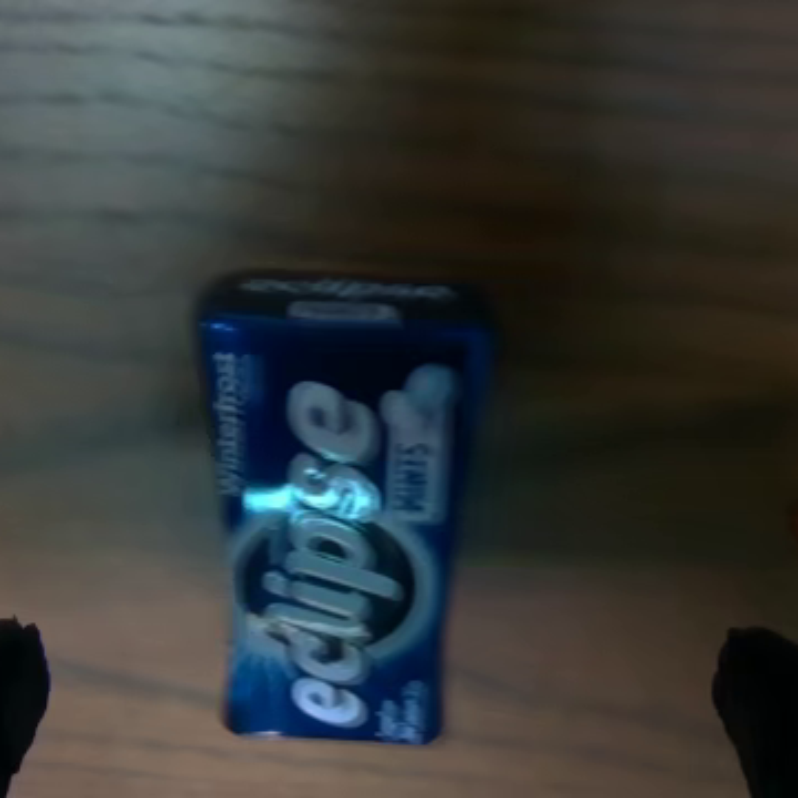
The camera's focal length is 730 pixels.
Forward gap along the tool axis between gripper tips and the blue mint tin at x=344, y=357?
1 cm.
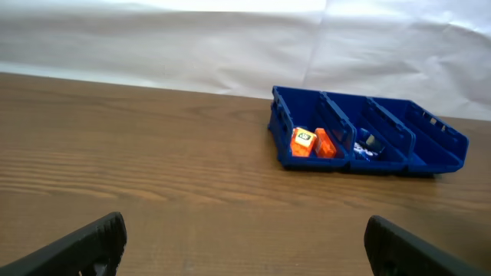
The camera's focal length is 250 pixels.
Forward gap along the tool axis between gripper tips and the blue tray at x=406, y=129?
30 cm.
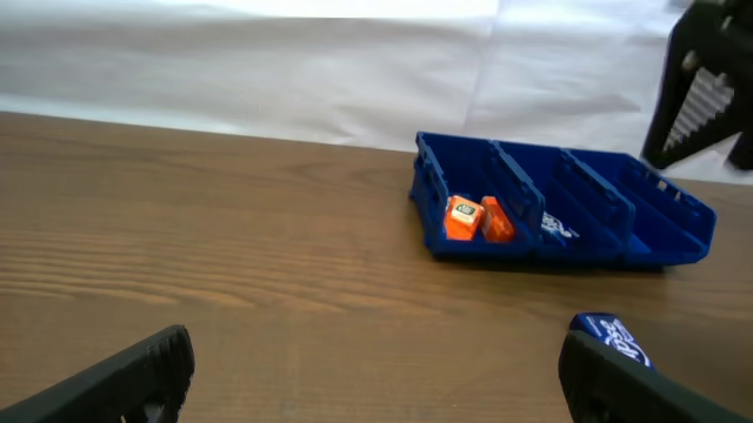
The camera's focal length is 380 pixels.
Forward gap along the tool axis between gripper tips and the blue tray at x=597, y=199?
33 cm.
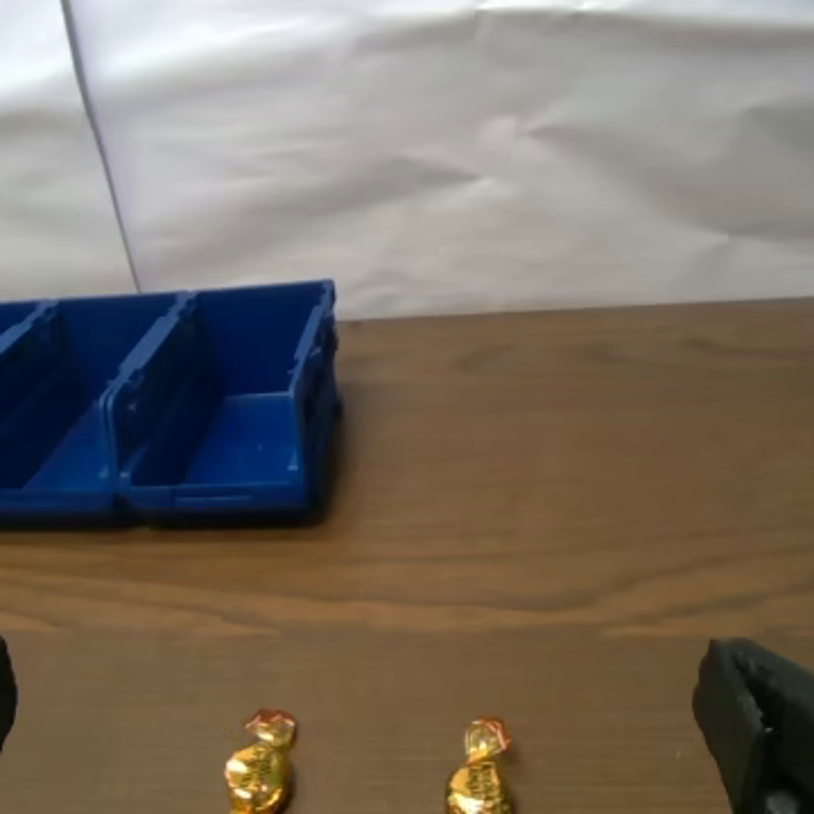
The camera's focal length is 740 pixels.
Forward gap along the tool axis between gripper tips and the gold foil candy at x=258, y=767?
10 cm.
